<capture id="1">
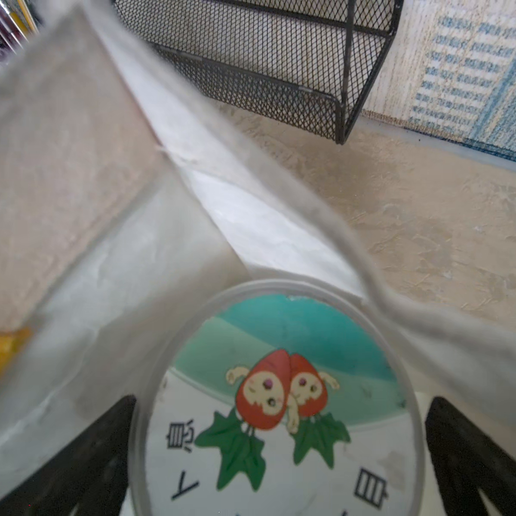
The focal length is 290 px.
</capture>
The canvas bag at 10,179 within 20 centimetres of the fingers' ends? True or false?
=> true
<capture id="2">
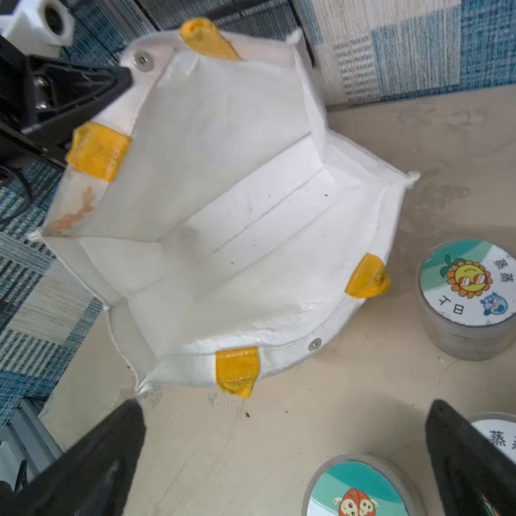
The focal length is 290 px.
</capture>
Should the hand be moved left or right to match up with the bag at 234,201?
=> The bag at 234,201 is positioned to the gripper's left.
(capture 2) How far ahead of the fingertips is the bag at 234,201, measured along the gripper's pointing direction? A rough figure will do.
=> The remaining forward travel before the fingers are even with the bag at 234,201 is 30 centimetres.
